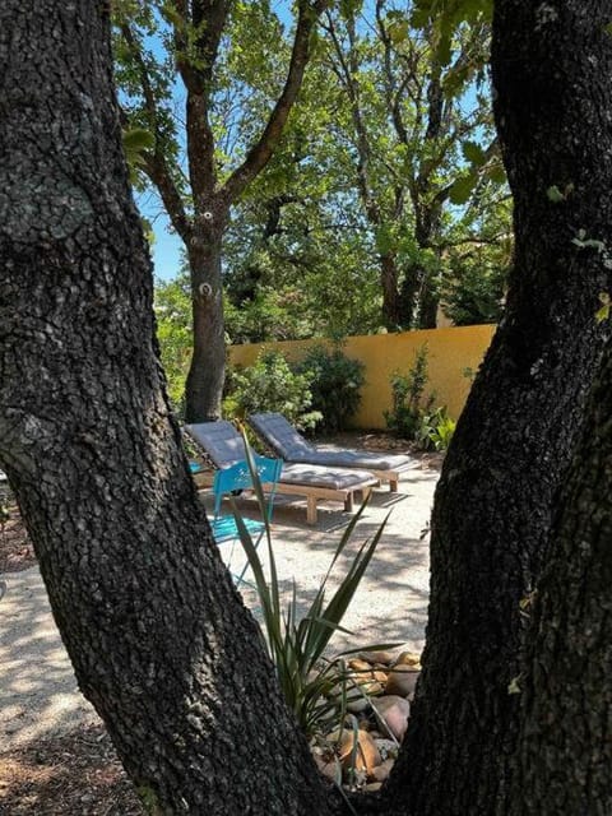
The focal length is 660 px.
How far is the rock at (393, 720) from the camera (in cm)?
255.9
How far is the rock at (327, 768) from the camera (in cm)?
219.5
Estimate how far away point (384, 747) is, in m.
2.372
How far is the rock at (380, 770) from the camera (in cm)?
219.9
